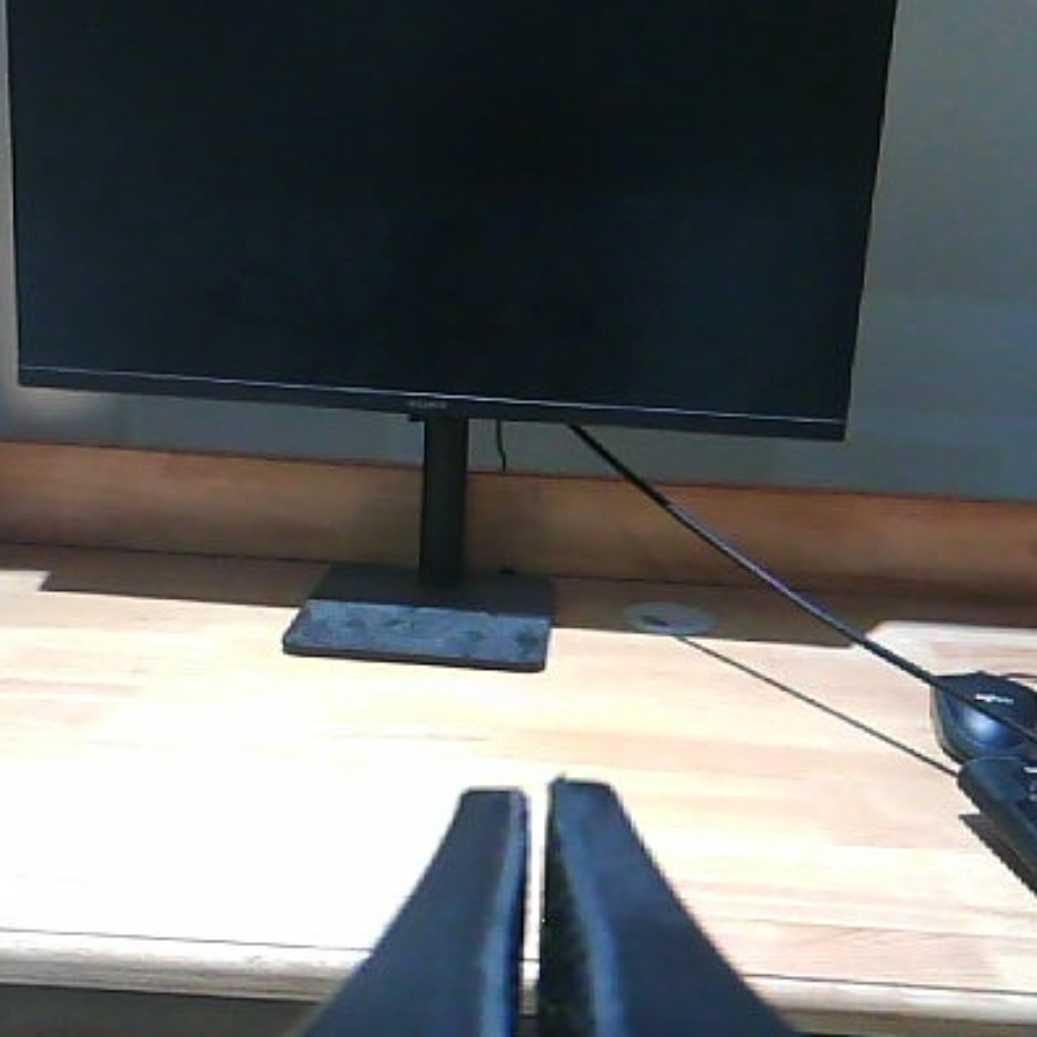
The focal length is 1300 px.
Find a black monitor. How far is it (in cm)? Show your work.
Location: (449, 181)
Endpoints: (17, 320), (857, 320)
Size in the image = 857 - 17 = 840 px
Physical size ≈ 53.3 cm
Depth = focal length × physical size / size in the image = 1300 × 53.3 / 840 = 82.5 cm
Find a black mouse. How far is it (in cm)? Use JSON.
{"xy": [980, 724], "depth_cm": 74.1}
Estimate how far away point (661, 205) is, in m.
0.811
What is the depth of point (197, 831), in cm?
61.2
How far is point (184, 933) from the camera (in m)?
0.534
